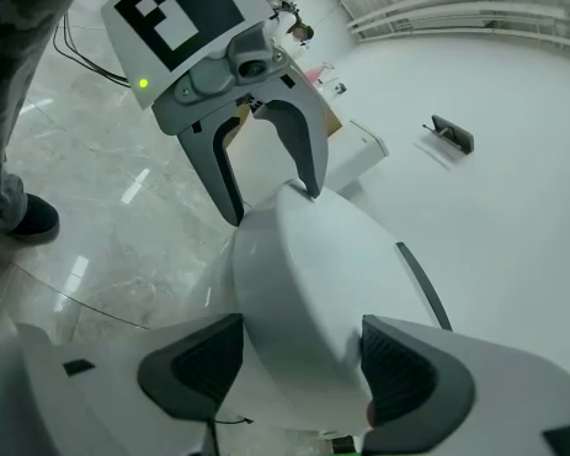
- the spot at pixel (342, 196) camera range: 1.112 meters
- the spot at pixel (259, 147) camera depth: 0.800 meters
- sensor-to-spot at pixel (372, 153) distance: 0.816 meters
